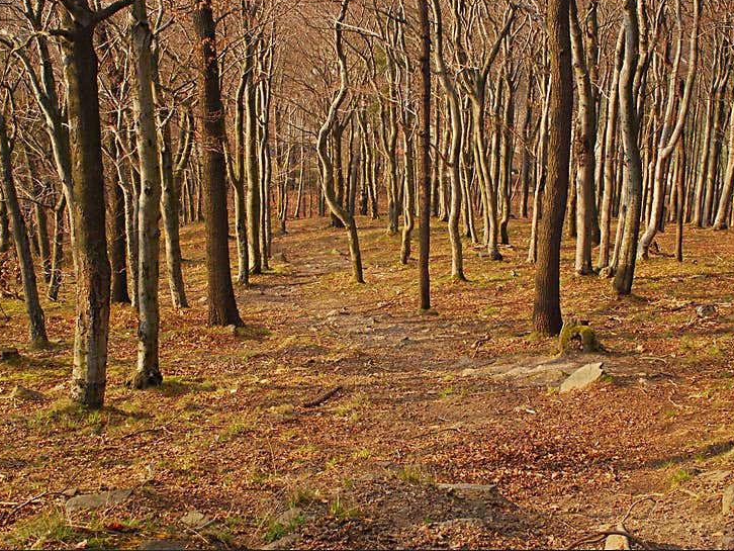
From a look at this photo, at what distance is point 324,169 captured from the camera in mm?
20448

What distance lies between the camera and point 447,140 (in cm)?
2365

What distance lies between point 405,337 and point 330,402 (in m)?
4.02

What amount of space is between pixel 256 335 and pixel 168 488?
7852mm

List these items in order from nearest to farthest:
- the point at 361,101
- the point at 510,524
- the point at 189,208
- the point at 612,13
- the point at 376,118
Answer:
the point at 510,524, the point at 612,13, the point at 361,101, the point at 376,118, the point at 189,208

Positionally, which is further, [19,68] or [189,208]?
[189,208]

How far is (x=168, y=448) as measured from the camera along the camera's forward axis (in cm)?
802

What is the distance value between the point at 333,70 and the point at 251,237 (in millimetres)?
15029

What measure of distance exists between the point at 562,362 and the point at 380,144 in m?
30.8

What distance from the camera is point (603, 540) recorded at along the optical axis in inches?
196

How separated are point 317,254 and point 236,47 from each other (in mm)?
12067

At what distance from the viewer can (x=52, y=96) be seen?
1310 cm

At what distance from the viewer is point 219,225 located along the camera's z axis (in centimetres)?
1382

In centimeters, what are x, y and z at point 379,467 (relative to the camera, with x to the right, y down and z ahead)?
(14, 209, 700)

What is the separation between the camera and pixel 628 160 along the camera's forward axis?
13.2 m

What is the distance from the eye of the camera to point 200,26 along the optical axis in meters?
13.0

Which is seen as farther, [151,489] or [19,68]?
[19,68]

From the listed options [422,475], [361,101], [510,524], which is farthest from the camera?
[361,101]

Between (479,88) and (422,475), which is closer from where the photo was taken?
(422,475)

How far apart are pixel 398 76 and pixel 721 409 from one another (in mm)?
22252

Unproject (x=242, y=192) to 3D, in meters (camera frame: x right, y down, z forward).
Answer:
(-3.98, -2.64, 20.61)

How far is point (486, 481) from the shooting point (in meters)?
6.55

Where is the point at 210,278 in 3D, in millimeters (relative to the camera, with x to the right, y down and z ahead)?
(-3409, 68, 14068)
